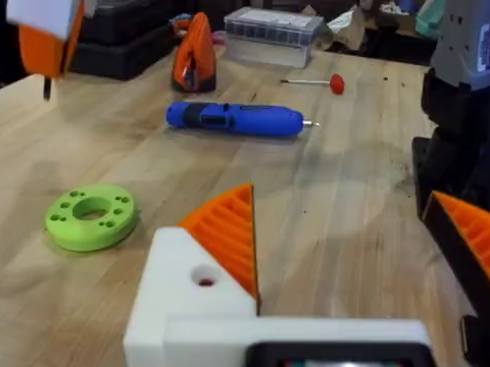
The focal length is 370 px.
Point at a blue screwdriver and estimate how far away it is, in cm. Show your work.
Position in the image: (239, 118)
Opposite edges: (166, 114), (317, 124)
Size in the image = √((317 - 166)² + (124 - 114)²) = 151 px
Actual size ≈ 24.1 cm
Depth = focal length × actual size / size in the image = 370 × 24.1 / 151 = 59.1 cm
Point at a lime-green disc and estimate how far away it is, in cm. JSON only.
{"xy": [91, 217], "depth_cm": 40.3}
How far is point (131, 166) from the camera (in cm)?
48.5
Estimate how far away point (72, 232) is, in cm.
35.7
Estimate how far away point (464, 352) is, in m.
0.301
